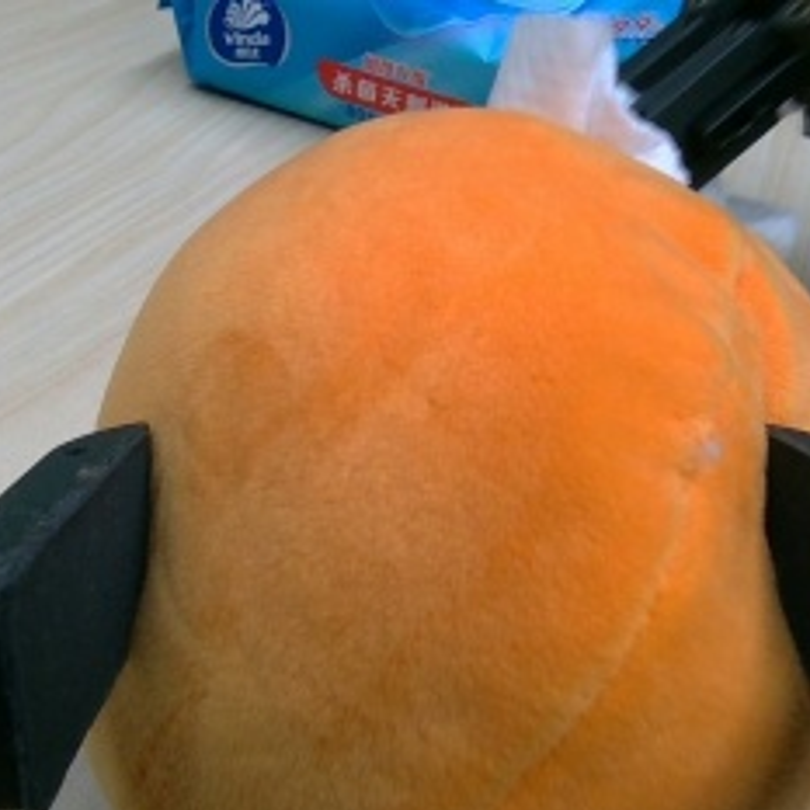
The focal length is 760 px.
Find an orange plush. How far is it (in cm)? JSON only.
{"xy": [471, 352], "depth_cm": 8.2}
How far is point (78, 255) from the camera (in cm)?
23.1
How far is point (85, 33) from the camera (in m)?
0.342
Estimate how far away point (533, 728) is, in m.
0.072
